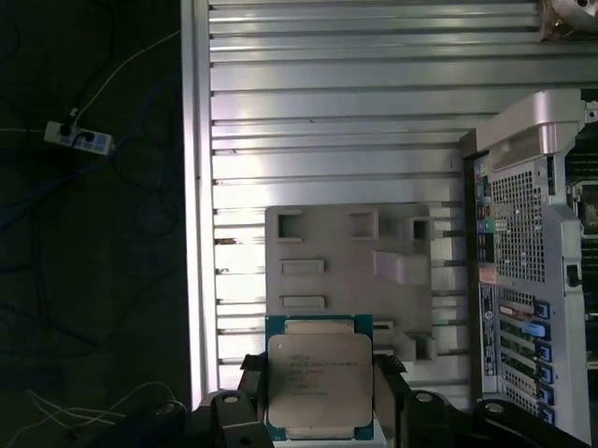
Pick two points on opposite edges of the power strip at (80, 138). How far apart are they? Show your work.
Actual size ~ 24.0 cm
Endpoints: (46, 130), (111, 146)
Apparent size = sqrt((111 - 46)**2 + (146 - 130)**2) = 67 px
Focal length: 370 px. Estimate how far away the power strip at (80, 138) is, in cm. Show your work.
Depth = focal length * actual size / apparent size = 370 * 24.0 / 67 = 132.5 cm
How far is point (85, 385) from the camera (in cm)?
129.0
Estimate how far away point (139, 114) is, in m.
1.311
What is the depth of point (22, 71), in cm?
131.8
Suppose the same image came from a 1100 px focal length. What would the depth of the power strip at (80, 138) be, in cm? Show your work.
Depth = focal length * actual size / apparent size = 1100 * 24.0 / 67 = 394.0 cm
